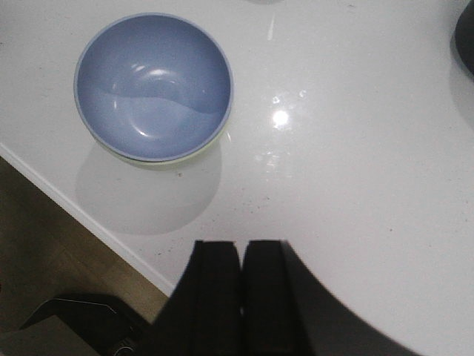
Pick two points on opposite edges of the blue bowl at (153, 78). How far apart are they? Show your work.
True size ~ 13.4 cm
Opposite edges: (74, 87), (231, 87)
Apparent size = 231 - 74 = 157 px
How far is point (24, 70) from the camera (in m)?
0.41
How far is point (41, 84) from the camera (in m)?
0.40
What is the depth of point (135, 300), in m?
1.04
